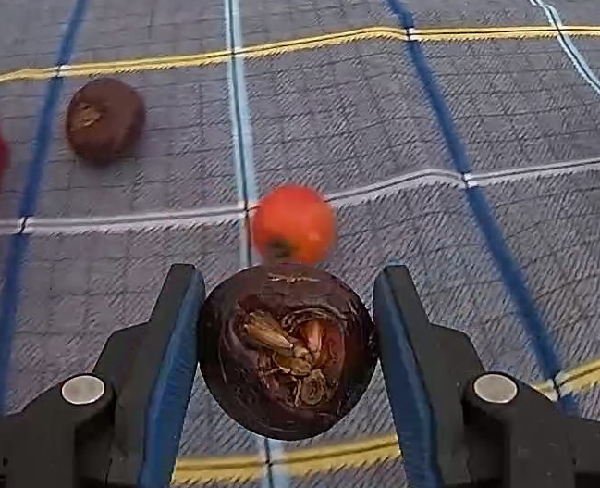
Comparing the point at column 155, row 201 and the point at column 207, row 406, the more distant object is the point at column 155, row 201.
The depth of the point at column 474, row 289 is 21.9 cm.
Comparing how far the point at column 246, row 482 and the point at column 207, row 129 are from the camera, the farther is the point at column 207, row 129.
